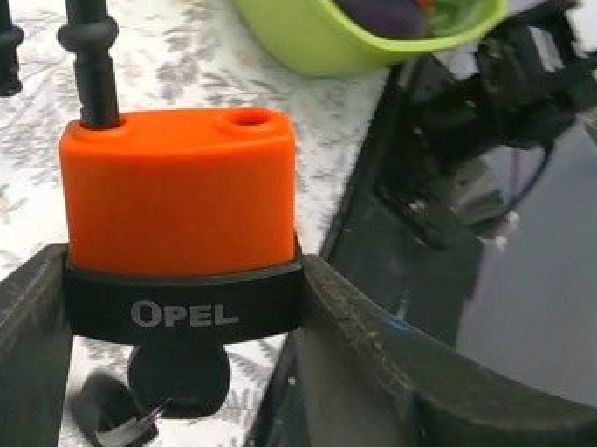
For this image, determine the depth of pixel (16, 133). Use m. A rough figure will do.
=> 0.34 m.
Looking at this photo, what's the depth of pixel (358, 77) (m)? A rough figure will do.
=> 0.57 m.
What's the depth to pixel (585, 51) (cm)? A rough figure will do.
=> 48 cm.
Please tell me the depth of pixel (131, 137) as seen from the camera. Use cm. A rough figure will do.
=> 12 cm.
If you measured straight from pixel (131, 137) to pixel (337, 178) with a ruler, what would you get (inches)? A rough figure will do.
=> 15 in.
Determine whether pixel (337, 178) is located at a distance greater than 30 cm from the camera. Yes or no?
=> Yes.
